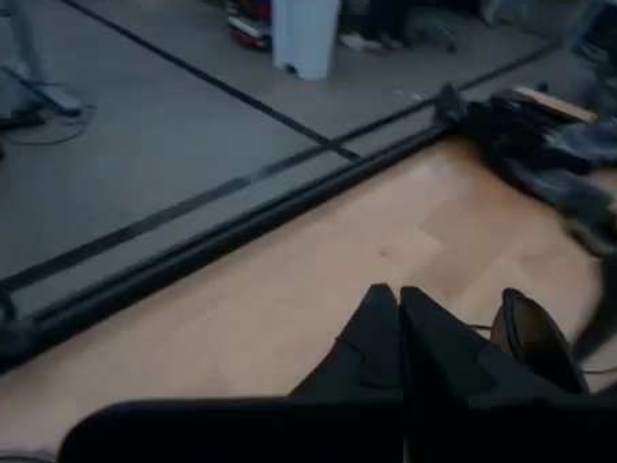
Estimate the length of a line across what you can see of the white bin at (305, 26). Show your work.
Real span ~ 40.6 cm
Edge pixels: (271, 31), (337, 31)
Apparent span = 337 - 271 = 66 px
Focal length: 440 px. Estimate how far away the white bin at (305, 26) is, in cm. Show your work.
Distance = focal length * real span / apparent span = 440 * 40.6 / 66 = 270.7 cm
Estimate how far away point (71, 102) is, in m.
2.062
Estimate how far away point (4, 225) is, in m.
1.434
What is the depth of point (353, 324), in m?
0.082
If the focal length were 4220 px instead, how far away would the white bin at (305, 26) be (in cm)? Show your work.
Distance = focal length * real span / apparent span = 4220 * 40.6 / 66 = 2595.9 cm
